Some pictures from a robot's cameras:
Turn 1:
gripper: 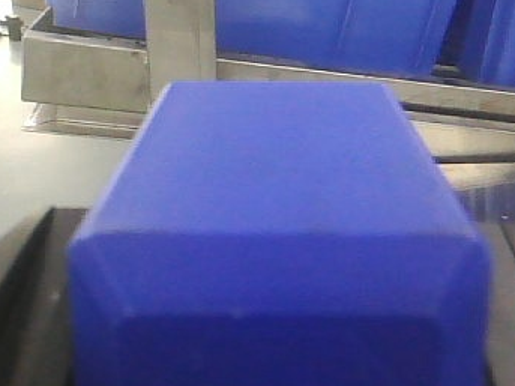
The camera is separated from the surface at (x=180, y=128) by 0.107 metres.
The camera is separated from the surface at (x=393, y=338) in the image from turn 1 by 0.073 metres.
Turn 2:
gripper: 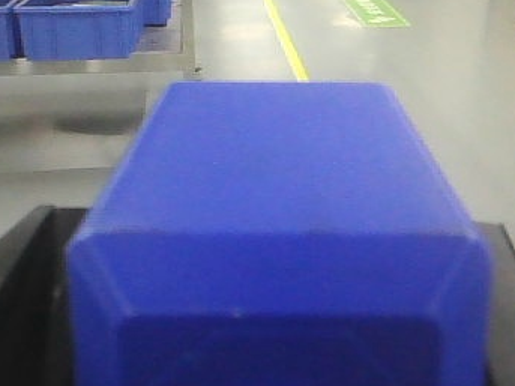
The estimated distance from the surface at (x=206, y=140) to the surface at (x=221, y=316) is 0.039 metres.
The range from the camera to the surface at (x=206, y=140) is 0.107 metres.
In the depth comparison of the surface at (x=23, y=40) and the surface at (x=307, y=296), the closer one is the surface at (x=307, y=296).
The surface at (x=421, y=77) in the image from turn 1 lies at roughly 0.786 metres from the camera.
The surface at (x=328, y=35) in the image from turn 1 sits 0.806 metres from the camera.
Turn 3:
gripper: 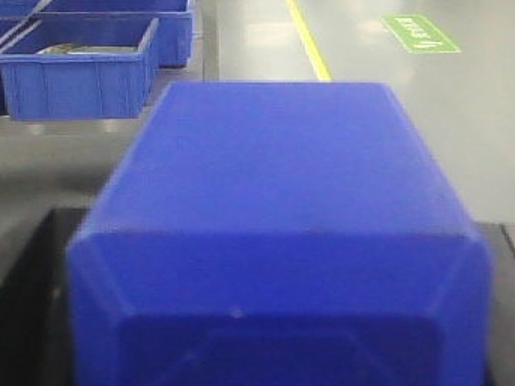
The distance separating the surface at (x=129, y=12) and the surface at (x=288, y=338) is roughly 2.032 metres.
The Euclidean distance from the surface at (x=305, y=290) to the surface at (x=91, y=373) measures 0.024 metres.
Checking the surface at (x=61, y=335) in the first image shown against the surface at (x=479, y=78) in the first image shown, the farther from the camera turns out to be the surface at (x=479, y=78) in the first image shown.
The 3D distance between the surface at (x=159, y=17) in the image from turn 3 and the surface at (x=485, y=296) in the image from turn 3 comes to 1.878 metres.
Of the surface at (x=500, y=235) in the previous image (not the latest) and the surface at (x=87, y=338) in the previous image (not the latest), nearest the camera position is the surface at (x=87, y=338) in the previous image (not the latest).
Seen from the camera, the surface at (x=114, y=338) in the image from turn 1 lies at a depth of 0.074 metres.
